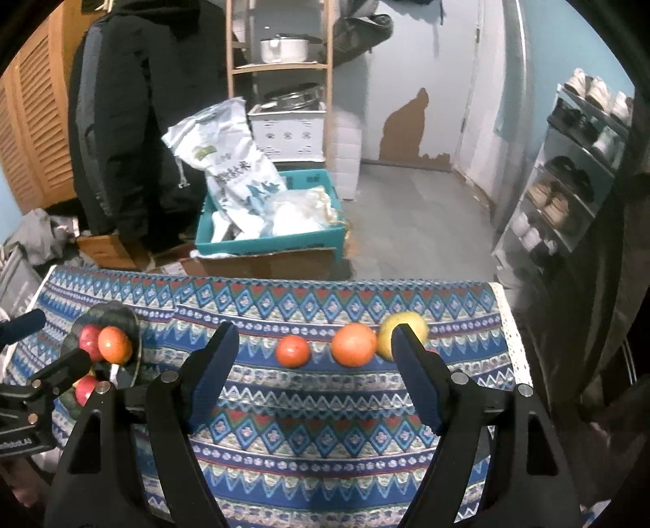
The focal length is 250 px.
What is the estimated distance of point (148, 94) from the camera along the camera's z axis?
0.408 m

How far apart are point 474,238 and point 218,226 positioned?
3.859 feet

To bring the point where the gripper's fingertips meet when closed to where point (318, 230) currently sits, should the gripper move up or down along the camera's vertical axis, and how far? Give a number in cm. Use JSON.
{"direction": "up", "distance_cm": 11.1}

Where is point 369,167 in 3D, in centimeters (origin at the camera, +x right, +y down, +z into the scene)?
(36.1, -62.7, 154.1)

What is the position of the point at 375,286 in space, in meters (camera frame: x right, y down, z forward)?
(0.104, 0.040, 0.414)

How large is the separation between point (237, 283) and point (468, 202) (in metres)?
1.471

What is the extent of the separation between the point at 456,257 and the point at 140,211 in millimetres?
1219

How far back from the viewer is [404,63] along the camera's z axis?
1056 millimetres

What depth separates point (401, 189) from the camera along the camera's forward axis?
1.371 meters

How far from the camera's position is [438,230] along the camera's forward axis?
1125 mm

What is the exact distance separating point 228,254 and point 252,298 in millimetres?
195

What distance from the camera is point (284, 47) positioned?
524 millimetres

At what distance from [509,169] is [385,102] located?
2.711ft

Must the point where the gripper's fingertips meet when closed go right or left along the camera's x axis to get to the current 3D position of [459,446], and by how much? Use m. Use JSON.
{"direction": "right", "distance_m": 0.036}

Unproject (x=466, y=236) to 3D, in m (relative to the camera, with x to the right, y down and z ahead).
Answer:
(0.775, -0.131, 1.103)

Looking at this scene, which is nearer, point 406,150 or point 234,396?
point 234,396

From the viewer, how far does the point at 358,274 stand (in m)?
0.939

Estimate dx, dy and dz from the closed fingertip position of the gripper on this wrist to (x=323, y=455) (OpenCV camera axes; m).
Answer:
(0.011, 0.216, 0.127)

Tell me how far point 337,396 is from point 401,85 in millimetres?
1595

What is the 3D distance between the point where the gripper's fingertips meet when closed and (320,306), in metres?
0.272

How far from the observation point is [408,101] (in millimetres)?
1243

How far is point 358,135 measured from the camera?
0.998m

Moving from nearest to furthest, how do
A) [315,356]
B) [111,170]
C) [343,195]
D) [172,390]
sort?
[172,390] < [315,356] < [111,170] < [343,195]

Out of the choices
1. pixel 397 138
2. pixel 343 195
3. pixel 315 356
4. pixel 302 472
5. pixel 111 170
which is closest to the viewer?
pixel 302 472

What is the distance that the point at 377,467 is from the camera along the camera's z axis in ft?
0.784

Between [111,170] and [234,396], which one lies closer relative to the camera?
[234,396]

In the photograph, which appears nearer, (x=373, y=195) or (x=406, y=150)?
(x=373, y=195)
